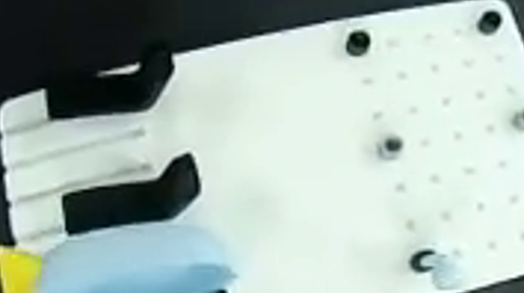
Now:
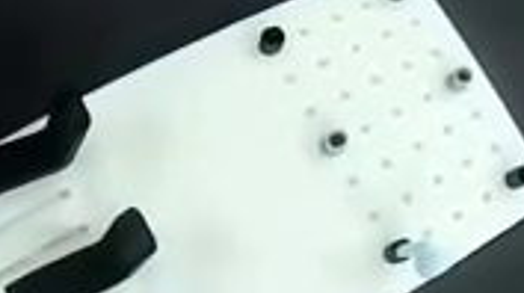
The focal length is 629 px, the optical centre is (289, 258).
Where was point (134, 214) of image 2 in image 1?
[188, 160]
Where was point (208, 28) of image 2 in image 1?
[304, 19]
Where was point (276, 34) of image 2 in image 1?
[363, 38]
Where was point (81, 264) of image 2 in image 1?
[134, 194]
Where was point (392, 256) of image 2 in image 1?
[416, 263]
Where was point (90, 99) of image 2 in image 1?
[179, 57]
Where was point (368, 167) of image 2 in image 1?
[417, 178]
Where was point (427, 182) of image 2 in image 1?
[470, 205]
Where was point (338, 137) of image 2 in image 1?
[396, 144]
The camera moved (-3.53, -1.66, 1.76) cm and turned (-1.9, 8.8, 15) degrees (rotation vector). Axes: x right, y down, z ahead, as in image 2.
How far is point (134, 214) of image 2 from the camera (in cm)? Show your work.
Match in image 1: (188, 160)
Lens distortion: small
With the camera's turn undone = (188, 160) rotated by (1.9, -8.8, -15) degrees = (60, 178)
Parallax in x = 60 - 134 = -74 px
Pixels from centre = 60 - 289 = -229 px
Depth = (focal length * move right - pixels from centre * move ahead) / parallax = (629 * (-3.53) - (-229) * 1.76) / (-74) = (-2220.37 - (-403.04)) / (-74) = -1817.33 / (-74) = 24.6 cm
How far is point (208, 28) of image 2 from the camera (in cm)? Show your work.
Match in image 1: (304, 19)
Lens distortion: too large to triangulate
Depth by eye ≈ 30.4 cm
